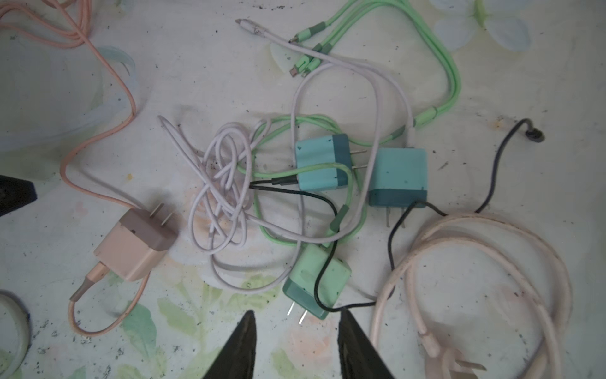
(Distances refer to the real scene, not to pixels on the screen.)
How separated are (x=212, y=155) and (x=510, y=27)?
0.305 meters

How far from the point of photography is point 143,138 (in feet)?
0.713

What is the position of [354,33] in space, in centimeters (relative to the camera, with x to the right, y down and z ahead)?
(5.7, -15.5, 21.0)

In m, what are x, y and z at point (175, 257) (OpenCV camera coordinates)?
(-0.117, 0.051, 0.205)

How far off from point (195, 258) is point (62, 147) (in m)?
0.184

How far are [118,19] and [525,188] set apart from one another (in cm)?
43.4

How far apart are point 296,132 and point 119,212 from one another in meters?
0.193

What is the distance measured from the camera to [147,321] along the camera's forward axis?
202mm

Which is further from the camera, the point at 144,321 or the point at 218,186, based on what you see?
the point at 144,321

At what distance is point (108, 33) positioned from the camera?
230 mm

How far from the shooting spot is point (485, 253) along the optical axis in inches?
7.02

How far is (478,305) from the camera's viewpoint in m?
0.181

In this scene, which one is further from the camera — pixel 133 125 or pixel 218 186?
pixel 133 125

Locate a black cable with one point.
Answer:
(317, 284)

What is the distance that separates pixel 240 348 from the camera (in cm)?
7.0

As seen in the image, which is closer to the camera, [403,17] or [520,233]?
[520,233]

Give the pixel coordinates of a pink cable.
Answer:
(95, 333)

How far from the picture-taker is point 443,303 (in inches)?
7.23

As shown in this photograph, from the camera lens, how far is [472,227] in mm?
186
